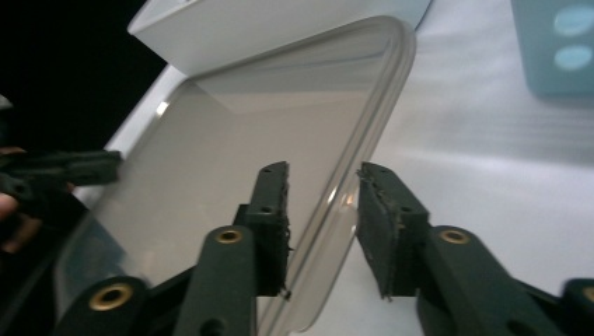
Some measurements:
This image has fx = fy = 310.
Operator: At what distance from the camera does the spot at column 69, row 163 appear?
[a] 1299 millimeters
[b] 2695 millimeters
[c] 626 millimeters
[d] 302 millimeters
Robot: d
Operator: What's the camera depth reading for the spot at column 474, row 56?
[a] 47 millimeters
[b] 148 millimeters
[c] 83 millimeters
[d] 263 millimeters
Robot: b
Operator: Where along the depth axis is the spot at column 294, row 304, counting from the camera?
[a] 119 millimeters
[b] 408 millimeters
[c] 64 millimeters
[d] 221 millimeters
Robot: a
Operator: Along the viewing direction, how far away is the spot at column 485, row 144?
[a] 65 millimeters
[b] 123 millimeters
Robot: b
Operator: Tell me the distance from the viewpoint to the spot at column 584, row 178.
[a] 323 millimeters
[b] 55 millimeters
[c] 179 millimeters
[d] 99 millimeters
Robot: d
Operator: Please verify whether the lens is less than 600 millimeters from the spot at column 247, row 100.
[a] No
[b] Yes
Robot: b
